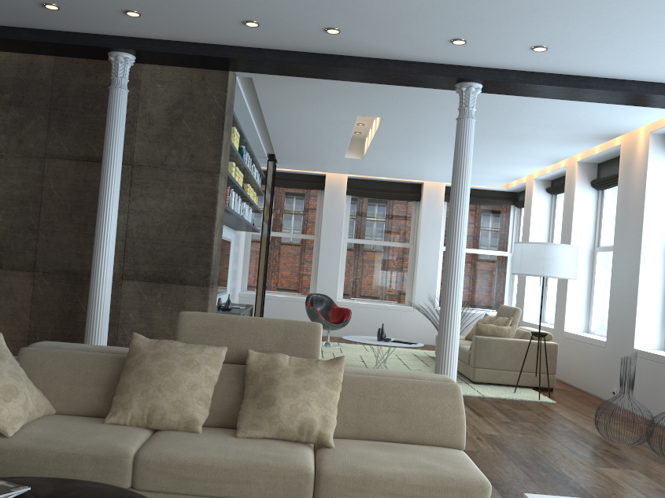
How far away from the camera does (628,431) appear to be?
21.1 feet

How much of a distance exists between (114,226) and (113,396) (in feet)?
8.42

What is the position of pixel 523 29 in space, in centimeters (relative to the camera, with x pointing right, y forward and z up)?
(131, 485, 151)

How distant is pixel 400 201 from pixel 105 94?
26.2 feet

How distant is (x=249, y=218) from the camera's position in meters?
9.61

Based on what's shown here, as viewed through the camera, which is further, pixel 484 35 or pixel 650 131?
pixel 650 131

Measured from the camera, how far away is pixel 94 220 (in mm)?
6050

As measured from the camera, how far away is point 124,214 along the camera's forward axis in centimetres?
606

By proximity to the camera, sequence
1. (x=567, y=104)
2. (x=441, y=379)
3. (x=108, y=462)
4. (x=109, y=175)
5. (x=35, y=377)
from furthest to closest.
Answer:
(x=567, y=104) > (x=109, y=175) > (x=441, y=379) > (x=35, y=377) > (x=108, y=462)

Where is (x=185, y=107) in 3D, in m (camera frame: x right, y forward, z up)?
(-1.29, 6.10, 1.24)

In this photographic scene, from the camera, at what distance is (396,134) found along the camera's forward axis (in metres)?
8.75

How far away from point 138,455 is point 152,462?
0.07 metres

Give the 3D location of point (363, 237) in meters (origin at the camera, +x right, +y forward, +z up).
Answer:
(0.58, 13.30, 0.21)

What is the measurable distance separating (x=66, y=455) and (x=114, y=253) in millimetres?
3273

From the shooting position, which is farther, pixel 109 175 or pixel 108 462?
pixel 109 175

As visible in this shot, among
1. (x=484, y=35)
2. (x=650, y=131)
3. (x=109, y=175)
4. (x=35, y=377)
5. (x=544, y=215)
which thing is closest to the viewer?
(x=35, y=377)

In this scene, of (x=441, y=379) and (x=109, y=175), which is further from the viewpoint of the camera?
(x=109, y=175)

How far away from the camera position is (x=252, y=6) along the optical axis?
4.80 m

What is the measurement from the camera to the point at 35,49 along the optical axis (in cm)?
588

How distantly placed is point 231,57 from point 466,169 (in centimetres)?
215

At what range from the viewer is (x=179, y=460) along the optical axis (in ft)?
9.85

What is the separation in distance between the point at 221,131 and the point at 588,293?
591 cm

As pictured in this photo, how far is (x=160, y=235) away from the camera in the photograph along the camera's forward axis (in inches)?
239
